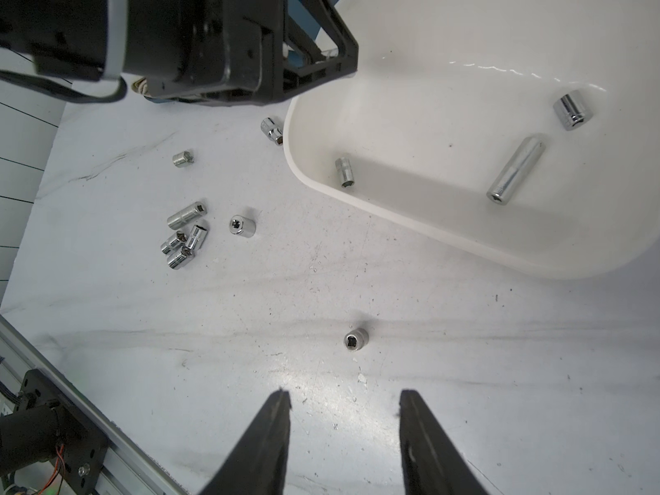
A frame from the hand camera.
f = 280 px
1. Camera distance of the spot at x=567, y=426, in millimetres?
183 millimetres
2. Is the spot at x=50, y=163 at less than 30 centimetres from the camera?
no
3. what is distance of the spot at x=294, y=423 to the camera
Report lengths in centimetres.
26.5 centimetres
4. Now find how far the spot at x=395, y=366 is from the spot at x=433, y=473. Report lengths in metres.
0.179 metres
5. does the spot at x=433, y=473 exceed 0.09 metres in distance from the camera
no
